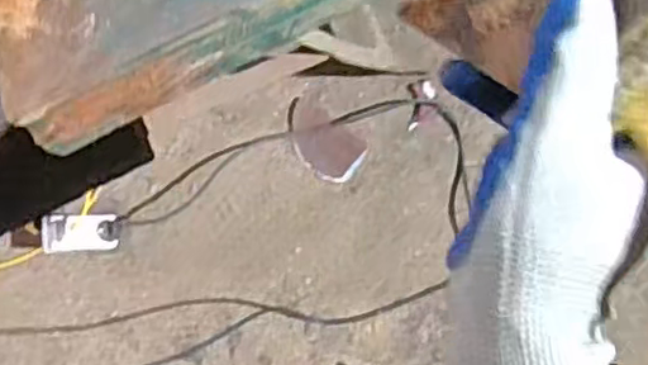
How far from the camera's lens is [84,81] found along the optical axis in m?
0.331

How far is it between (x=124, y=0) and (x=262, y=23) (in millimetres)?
56

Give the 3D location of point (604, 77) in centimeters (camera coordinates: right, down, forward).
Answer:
(8.9, -3.3, 25.9)

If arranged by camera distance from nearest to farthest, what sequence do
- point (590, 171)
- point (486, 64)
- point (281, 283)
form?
point (590, 171) → point (486, 64) → point (281, 283)

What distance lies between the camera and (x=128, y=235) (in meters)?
1.227

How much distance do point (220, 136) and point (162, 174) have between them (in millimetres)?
106

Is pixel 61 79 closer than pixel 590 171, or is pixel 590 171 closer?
pixel 590 171

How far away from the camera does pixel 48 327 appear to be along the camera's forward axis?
124.8 centimetres

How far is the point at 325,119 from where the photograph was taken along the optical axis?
1.180 m

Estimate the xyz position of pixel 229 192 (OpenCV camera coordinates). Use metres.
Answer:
(-0.139, 0.014, 1.205)

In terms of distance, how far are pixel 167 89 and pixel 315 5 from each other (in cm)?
7.2

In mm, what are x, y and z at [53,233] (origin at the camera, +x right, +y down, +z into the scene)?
(-381, 72, 1151)

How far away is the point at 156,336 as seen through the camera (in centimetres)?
122.5

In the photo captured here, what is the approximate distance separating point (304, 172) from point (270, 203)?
0.067m

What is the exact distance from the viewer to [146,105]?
0.344m

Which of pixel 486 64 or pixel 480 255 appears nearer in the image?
pixel 480 255

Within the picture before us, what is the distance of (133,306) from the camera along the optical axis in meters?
1.229

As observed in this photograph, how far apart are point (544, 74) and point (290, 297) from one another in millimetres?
973

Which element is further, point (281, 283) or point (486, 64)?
point (281, 283)

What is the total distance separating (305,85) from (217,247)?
273mm

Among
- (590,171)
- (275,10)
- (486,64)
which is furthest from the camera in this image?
(275,10)

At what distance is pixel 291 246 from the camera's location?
1203mm

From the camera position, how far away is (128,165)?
1.778ft
